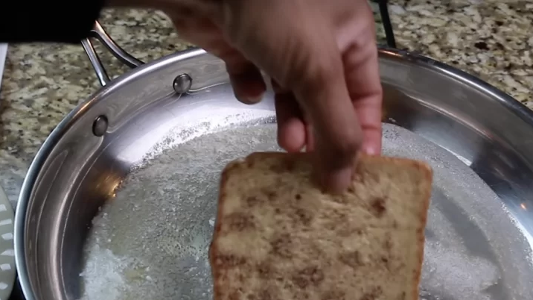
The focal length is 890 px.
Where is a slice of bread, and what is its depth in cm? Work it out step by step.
Pixel: (318, 257)
Opposite edges: (211, 260), (423, 254)
Apparent span = sqrt((423 - 211)^2 + (260 - 254)^2) = 212 px
Physical span ≈ 11.0 cm
Depth = focal length * physical span / apparent span = 890 * 11.0 / 212 = 46.2 cm
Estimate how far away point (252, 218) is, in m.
0.462
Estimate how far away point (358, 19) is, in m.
0.471
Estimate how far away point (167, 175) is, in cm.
55.9
